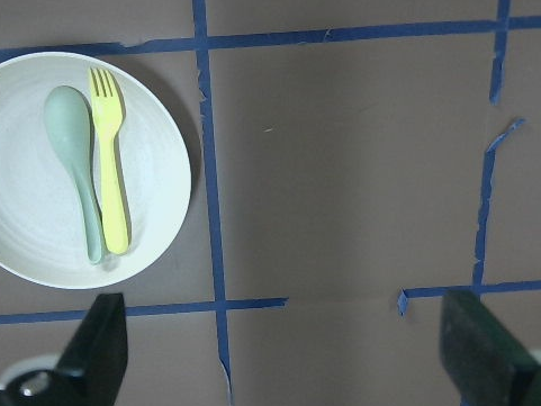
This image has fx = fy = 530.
Along the optical axis, the spot at pixel x=529, y=313 is offset behind the spot at pixel x=81, y=182 by 8.2 cm.
Along the optical axis, the spot at pixel x=414, y=292 is offset behind the spot at pixel x=104, y=314 by 37.2 cm.
Along the optical axis, the spot at pixel x=281, y=325 is offset behind the spot at pixel x=195, y=75 by 8.5 cm.
distance from the spot at pixel x=81, y=182 to the spot at pixel x=529, y=313 is roughly 43.0 cm
The camera is separated from the spot at pixel x=301, y=44 by 41.5 cm.
